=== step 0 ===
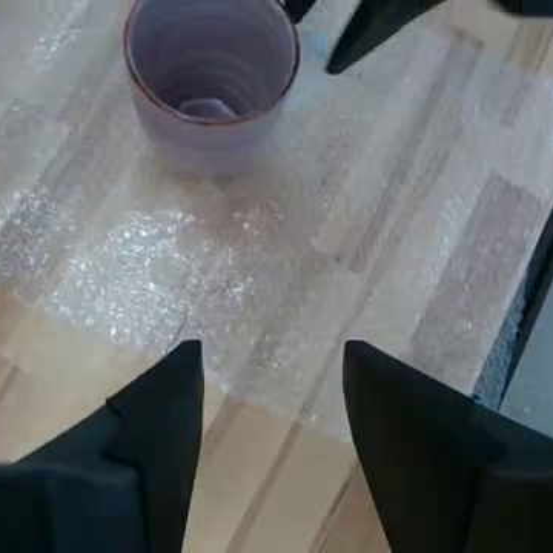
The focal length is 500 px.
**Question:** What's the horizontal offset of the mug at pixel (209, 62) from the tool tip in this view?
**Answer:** Just about 26 mm left.

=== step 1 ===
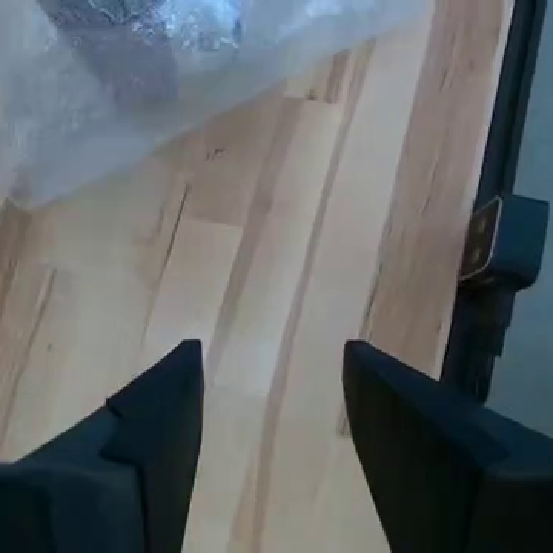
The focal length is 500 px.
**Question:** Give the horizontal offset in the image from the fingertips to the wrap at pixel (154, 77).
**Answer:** Probably 70 mm left.

